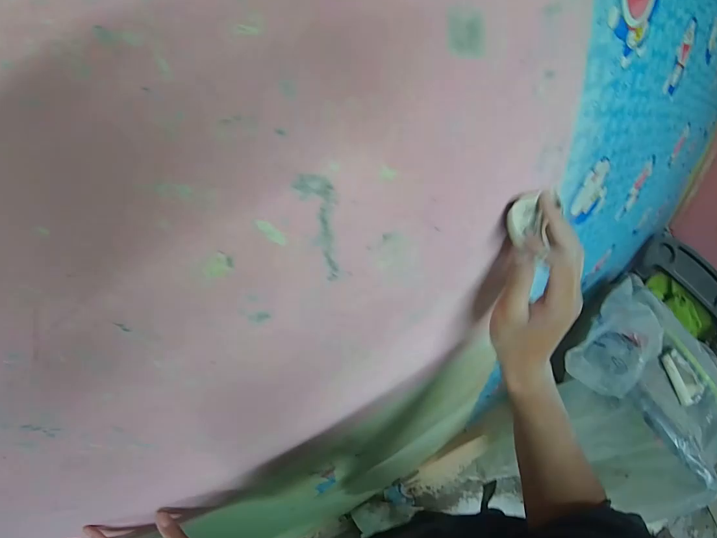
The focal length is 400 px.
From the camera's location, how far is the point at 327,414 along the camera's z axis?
1.235 feet

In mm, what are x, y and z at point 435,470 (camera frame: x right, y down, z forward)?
(313, 755, 1370)

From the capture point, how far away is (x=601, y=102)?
10.82 inches

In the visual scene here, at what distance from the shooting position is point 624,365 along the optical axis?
0.550 metres

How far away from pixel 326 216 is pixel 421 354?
26.1 cm

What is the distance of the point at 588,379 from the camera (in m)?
0.535

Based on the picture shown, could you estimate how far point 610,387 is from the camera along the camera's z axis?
51.4cm

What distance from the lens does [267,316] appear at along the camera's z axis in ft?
0.706

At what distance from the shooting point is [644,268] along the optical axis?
1.024 m

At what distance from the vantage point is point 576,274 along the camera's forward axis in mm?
303

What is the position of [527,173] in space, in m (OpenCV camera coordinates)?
(0.127, -0.074, 0.275)

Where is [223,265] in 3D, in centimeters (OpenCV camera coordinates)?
(-6.0, -0.2, 17.2)

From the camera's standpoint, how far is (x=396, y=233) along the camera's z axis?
23.5 cm
